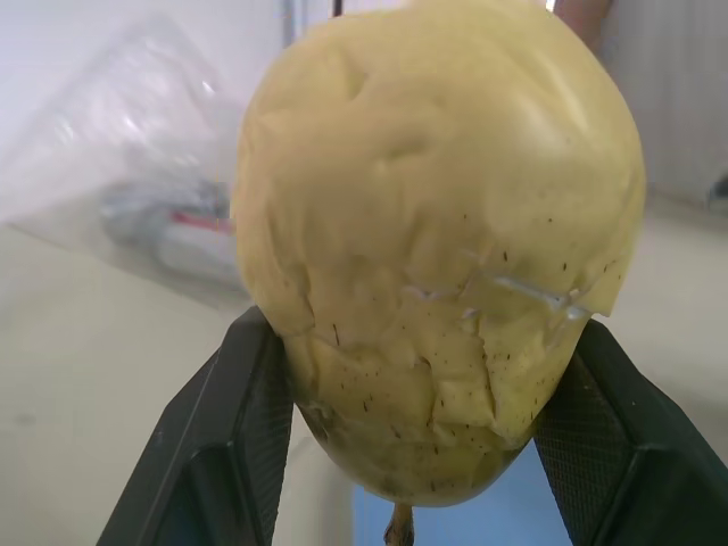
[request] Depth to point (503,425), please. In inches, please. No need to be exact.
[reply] 3 in
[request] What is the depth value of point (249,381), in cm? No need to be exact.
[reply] 6 cm
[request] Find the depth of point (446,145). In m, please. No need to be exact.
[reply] 0.06 m
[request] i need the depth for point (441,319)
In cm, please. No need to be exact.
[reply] 6 cm
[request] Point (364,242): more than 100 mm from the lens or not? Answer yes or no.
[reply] no
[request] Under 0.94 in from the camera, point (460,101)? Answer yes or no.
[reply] no
